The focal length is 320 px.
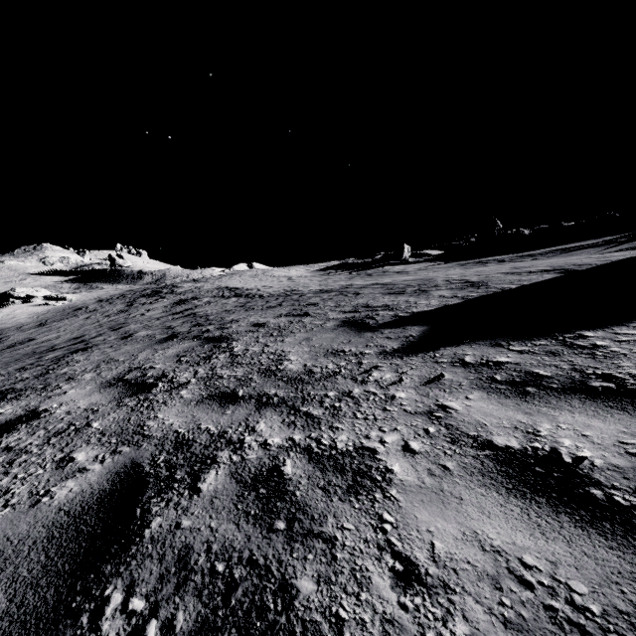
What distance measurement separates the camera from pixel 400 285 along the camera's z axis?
11.1 m

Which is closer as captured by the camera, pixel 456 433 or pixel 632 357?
pixel 456 433

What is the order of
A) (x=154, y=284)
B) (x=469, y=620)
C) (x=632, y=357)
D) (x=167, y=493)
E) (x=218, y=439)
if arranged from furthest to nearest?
(x=154, y=284) → (x=632, y=357) → (x=218, y=439) → (x=167, y=493) → (x=469, y=620)

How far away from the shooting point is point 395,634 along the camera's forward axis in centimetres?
86

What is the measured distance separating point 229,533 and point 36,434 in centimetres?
234

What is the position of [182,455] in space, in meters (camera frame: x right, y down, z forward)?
(-0.83, 0.84, 1.94)

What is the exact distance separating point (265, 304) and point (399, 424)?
10.5 m

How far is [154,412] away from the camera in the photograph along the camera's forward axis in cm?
270

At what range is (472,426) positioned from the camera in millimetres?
1795

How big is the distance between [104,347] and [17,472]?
5.80m

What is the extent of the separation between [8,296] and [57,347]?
26752 millimetres

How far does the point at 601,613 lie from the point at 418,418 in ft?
3.76

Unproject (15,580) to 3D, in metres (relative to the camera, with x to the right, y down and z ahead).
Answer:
(-1.15, 1.00, 1.21)

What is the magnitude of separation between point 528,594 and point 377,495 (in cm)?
58

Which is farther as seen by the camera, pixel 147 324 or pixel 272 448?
pixel 147 324

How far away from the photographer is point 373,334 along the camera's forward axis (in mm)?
4309

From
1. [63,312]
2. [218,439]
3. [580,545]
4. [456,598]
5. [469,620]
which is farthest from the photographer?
[63,312]

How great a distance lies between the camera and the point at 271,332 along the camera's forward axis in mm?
5586

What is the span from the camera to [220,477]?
1667mm

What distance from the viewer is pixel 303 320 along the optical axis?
635 centimetres

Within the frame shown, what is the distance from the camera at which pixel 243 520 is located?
4.42 feet

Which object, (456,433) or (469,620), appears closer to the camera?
(469,620)

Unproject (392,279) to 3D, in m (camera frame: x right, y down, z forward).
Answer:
(4.25, -2.19, 18.23)
